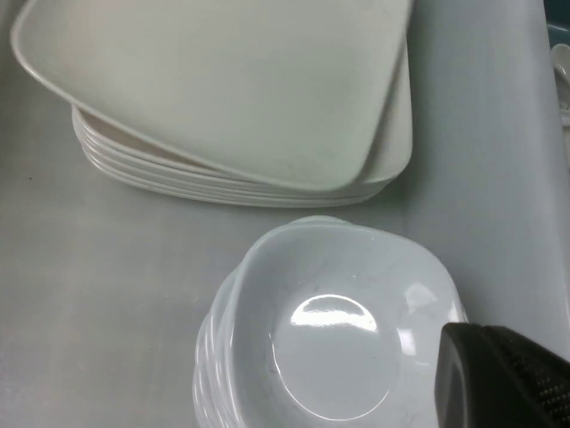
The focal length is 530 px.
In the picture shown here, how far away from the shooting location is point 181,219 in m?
0.389

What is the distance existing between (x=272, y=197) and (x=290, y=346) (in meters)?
0.118

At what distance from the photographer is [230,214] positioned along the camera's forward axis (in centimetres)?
40.0

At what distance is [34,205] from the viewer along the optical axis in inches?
14.39

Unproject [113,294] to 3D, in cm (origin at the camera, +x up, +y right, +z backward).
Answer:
(-5.4, -11.4, -35.6)

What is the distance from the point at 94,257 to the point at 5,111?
5.01 inches

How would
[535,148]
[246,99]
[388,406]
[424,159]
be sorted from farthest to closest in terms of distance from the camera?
[424,159], [246,99], [535,148], [388,406]

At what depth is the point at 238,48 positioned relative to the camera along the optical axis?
39.0 centimetres

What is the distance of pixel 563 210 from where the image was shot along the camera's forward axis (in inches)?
11.81

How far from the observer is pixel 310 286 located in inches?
11.39

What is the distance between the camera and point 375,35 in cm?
42.2

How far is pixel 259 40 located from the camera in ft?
1.304

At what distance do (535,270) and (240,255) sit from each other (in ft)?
0.634

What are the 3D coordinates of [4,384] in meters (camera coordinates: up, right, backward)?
(-0.102, -0.168, -0.320)

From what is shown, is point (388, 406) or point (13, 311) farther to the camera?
point (13, 311)

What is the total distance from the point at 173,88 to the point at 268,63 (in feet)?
0.244

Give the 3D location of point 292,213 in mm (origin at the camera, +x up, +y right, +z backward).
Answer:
(1, 6, -408)

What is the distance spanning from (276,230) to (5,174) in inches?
8.37

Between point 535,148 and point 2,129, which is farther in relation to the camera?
point 2,129

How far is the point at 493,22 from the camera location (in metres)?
0.382

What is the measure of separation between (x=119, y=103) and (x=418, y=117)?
24.4 cm

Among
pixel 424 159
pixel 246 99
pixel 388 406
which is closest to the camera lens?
pixel 388 406

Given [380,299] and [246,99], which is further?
[246,99]
